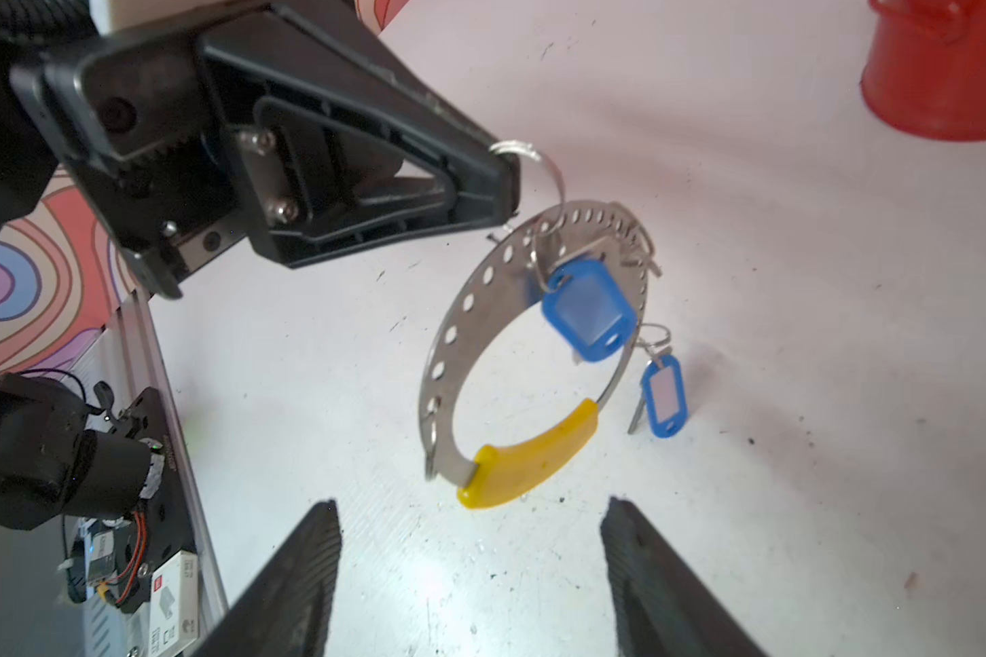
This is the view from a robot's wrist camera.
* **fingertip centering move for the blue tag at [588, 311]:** right 3.6 cm; up 1.9 cm
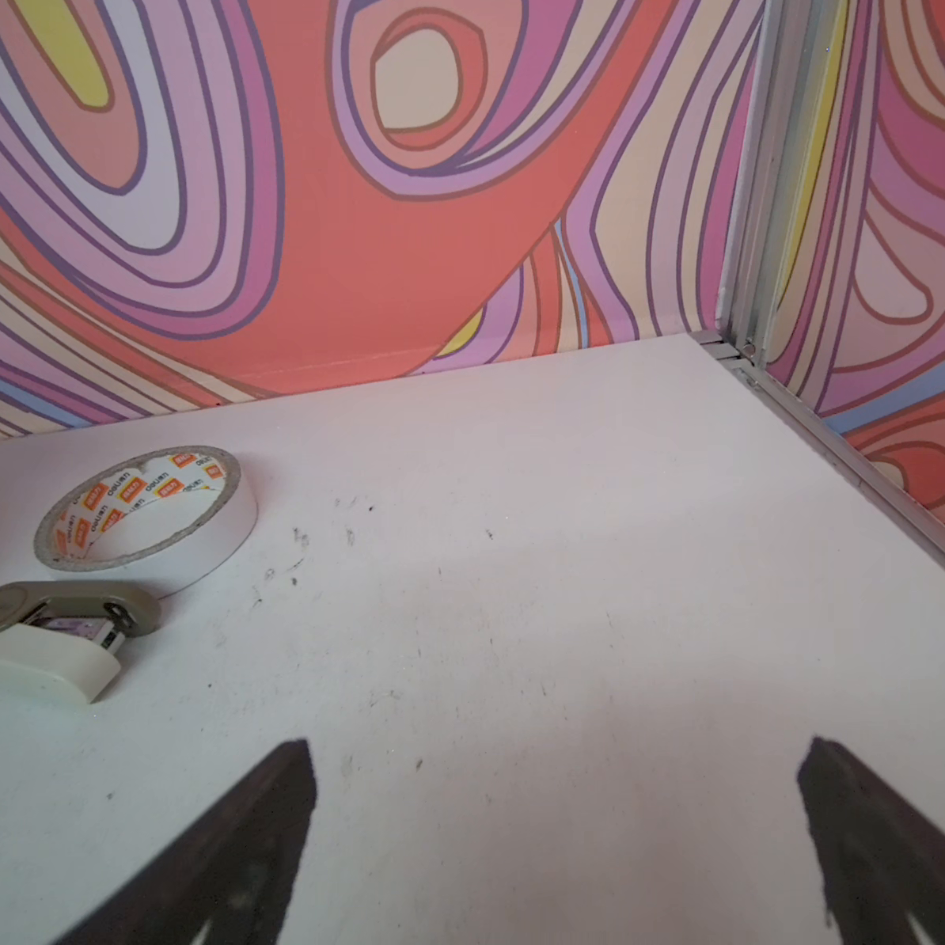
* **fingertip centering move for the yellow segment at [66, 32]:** left 27.3 cm; up 16.0 cm
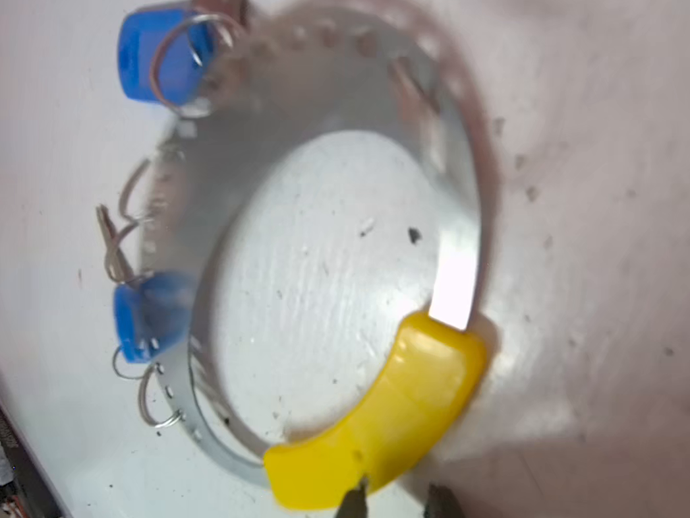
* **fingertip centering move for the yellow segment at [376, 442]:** left 0.3 cm; up 1.0 cm
